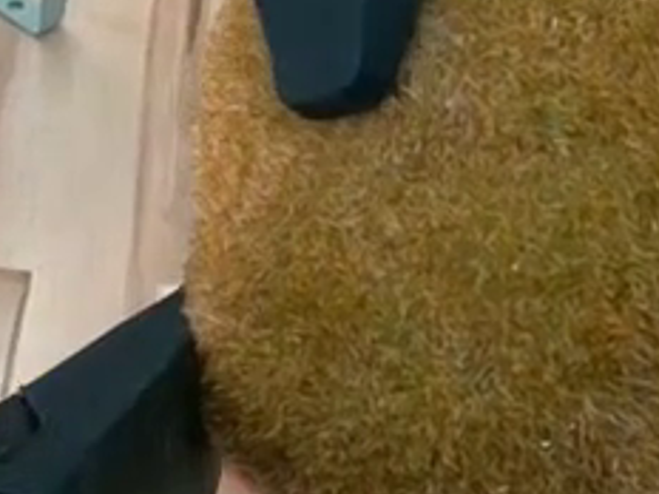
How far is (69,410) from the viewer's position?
0.07 metres

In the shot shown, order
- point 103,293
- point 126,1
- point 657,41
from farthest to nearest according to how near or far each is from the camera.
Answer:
point 126,1 > point 103,293 > point 657,41

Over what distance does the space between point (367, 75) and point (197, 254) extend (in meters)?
0.02

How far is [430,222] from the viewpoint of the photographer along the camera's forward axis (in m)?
0.08

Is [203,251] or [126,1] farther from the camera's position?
[126,1]

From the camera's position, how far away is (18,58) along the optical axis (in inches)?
15.32

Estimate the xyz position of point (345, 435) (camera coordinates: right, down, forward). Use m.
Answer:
(0.001, 0.016, 0.081)

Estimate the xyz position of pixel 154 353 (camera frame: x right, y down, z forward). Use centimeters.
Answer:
(-1.6, 1.0, 8.6)

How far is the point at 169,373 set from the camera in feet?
0.27

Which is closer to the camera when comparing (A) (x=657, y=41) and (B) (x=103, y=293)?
(A) (x=657, y=41)

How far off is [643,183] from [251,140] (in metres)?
0.03

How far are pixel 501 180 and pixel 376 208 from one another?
0.035ft

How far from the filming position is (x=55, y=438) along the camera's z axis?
0.228 ft

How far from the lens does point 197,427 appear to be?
0.302ft

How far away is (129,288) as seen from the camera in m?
0.34

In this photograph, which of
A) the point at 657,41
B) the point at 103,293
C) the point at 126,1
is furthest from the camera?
the point at 126,1

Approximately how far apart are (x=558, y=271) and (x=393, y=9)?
0.03m

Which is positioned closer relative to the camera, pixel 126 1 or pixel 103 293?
pixel 103 293

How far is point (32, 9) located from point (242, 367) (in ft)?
1.18

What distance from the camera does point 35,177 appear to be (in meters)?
0.36

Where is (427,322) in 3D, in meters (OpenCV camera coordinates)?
(0.008, 0.006, 0.078)

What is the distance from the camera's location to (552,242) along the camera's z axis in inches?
2.97
